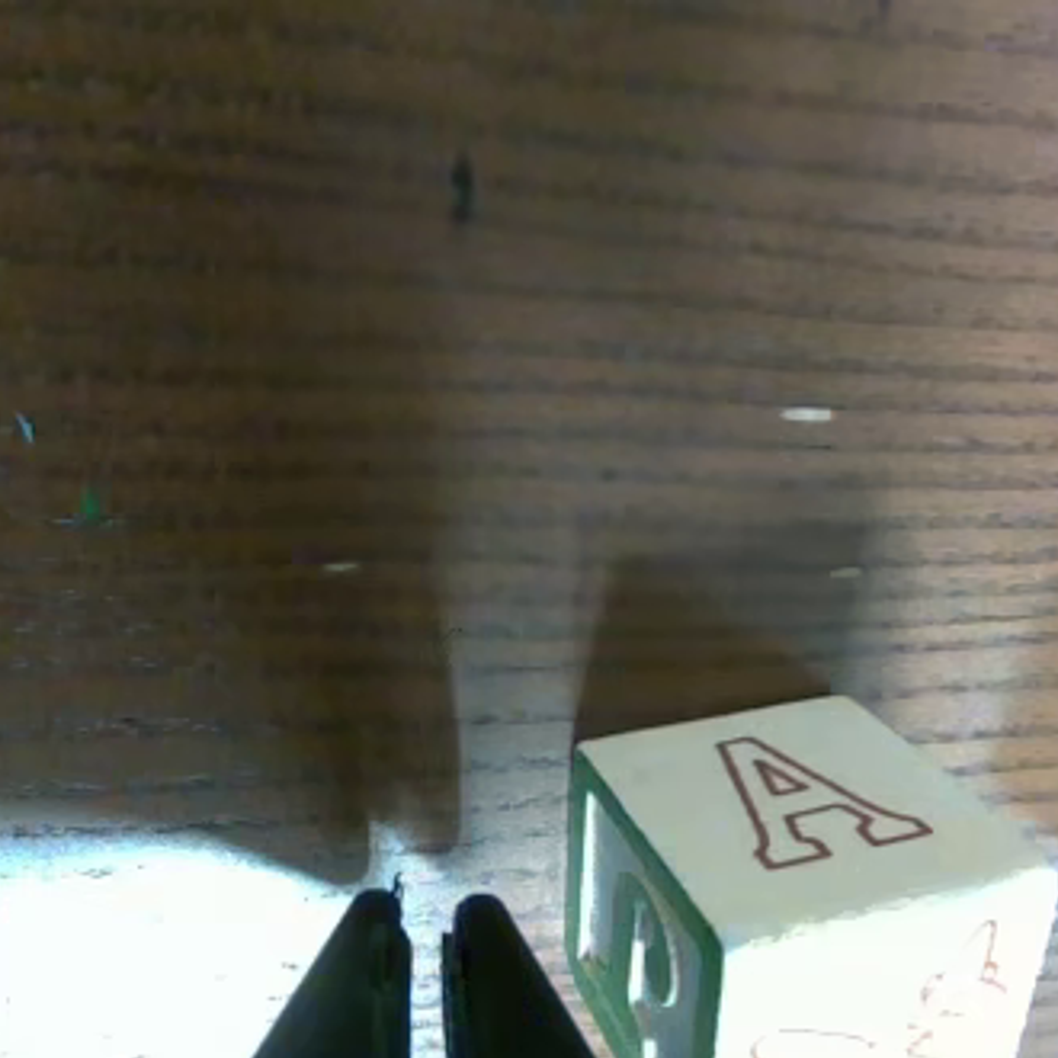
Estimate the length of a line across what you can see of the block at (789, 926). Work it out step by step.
Real size ≈ 4.2 cm
Opposite edges: (569, 926), (1049, 926)
Size in the image = 1049 − 569 = 480 px
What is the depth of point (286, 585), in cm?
8.9
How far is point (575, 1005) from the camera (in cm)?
11.7
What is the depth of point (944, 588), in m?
0.109
